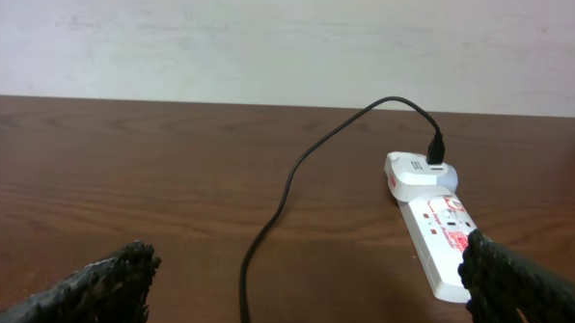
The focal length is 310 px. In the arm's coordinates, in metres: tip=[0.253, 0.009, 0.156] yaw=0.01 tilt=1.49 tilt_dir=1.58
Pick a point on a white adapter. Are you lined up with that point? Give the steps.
White adapter: at (423, 183)
Where the gripper would land if lowered vertically: below the picture
Gap right in the picture ≈ 0.131 m
Gap up in the picture ≈ 0.206 m
Picture right, in the arm's axes = (cos(yaw), sin(yaw)) = (cos(0.01), sin(0.01)) = (1.000, 0.010)
Picture up, in the arm's axes = (-sin(yaw), cos(yaw)) = (-0.010, 1.000)
Move = gap right · picture right + gap up · picture up = 0.131 · (1.000, 0.010) + 0.206 · (-0.010, 1.000) = (0.129, 0.207) m
Goal = tip + move = (0.253, 0.009) + (0.129, 0.207) = (0.382, 0.216) m
Length of the move = √(0.129² + 0.207²) = 0.244 m
Lined up (within 0.02 m)? 0.244 ≥ 0.02, so no
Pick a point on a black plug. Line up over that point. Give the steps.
Black plug: at (435, 152)
Where the gripper would land if lowered vertically: below the picture
Gap right in the picture ≈ 0.147 m
Gap up in the picture ≈ 0.228 m
Picture right, in the arm's axes = (cos(yaw), sin(yaw)) = (cos(0.01), sin(0.01)) = (1.000, 0.010)
Picture up, in the arm's axes = (-sin(yaw), cos(yaw)) = (-0.010, 1.000)
Move = gap right · picture right + gap up · picture up = 0.147 · (1.000, 0.010) + 0.228 · (-0.010, 1.000) = (0.145, 0.229) m
Goal = tip + move = (0.253, 0.009) + (0.145, 0.229) = (0.398, 0.238) m
Length of the move = √(0.145² + 0.229²) = 0.271 m
Lined up before the move (within 0.02 m)? 0.271 ≥ 0.02, so no
